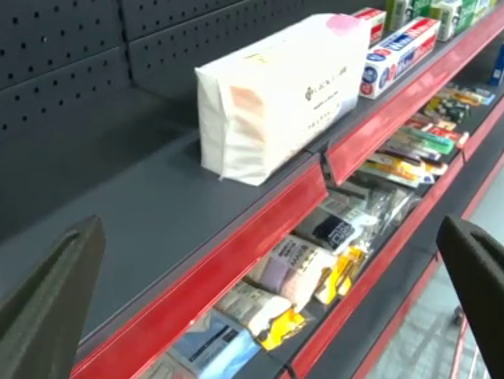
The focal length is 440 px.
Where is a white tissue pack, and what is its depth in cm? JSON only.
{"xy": [278, 88], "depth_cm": 36.6}
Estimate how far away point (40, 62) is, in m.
0.521
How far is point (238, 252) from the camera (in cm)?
38.0
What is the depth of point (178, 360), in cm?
71.9
